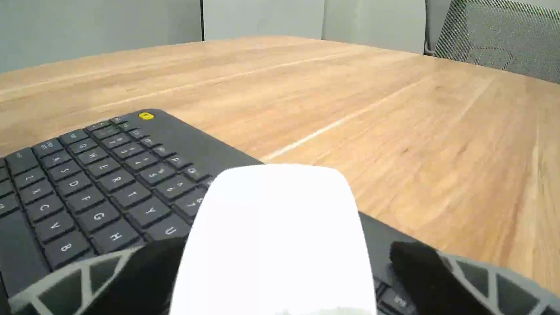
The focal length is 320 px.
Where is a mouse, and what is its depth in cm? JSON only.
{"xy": [273, 296], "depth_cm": 8.4}
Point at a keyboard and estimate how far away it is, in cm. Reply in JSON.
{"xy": [77, 199], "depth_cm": 14.5}
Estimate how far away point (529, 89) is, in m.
0.522
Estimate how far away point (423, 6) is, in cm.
237.8
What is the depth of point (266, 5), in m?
2.218
